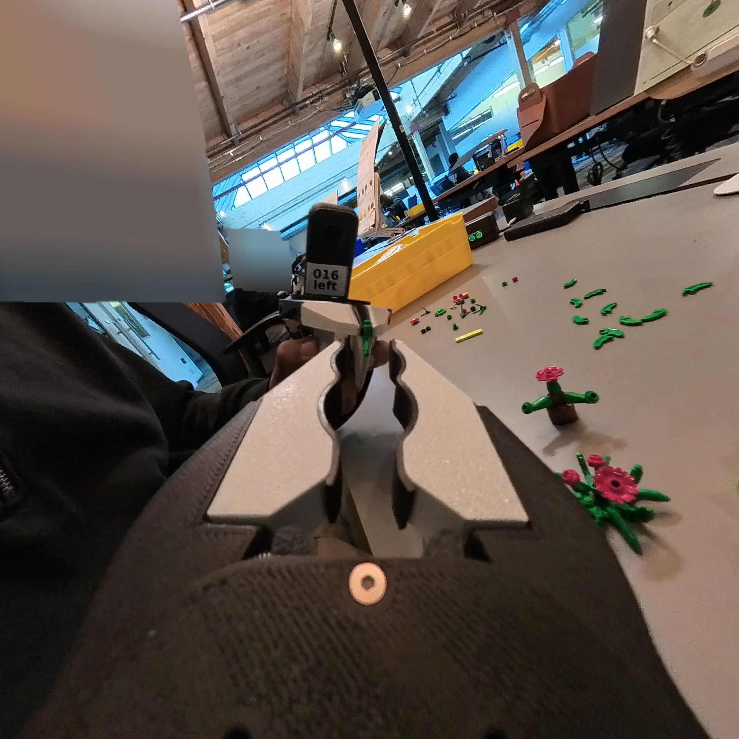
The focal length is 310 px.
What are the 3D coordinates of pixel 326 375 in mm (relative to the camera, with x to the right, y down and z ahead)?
(-14, 2, 105)

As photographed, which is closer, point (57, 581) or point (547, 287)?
point (57, 581)

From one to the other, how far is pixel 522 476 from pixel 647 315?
264 millimetres

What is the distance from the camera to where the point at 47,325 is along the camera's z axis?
9.99 inches

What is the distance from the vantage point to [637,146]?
1.637m

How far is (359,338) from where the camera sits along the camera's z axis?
0.645ft

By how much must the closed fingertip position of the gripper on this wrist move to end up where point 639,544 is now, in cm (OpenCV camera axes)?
(11.0, 8.6, -2.6)

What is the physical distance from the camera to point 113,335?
13.990 feet

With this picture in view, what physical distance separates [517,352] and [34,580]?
1.184 feet

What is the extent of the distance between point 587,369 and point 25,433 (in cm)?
37.8

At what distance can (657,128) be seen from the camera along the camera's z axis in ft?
4.746

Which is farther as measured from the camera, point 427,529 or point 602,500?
point 602,500

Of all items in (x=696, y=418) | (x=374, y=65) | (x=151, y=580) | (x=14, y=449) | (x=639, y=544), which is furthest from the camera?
(x=374, y=65)

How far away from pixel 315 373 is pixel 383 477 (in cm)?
16.0

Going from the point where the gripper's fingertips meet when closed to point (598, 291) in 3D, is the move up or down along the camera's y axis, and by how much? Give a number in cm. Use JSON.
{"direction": "up", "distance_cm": 6.4}

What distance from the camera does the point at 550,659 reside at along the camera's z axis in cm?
4.2

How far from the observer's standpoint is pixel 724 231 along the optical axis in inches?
11.58

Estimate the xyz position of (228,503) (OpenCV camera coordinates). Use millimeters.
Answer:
(-30, 29, 66)

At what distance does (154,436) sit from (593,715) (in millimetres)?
336

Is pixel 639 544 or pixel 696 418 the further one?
pixel 696 418

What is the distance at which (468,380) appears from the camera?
0.295 metres

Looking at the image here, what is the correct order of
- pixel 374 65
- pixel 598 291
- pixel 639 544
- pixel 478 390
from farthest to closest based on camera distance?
pixel 374 65, pixel 598 291, pixel 478 390, pixel 639 544

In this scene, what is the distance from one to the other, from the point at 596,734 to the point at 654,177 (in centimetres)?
78.1

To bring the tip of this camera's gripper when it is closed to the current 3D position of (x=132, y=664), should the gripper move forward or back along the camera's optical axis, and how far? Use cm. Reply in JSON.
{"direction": "back", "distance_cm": 11.1}

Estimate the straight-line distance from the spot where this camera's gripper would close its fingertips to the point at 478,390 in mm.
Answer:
160

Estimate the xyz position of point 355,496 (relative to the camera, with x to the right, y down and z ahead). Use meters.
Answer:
(-0.011, 0.097, 0.238)

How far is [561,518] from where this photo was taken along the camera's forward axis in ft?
0.208
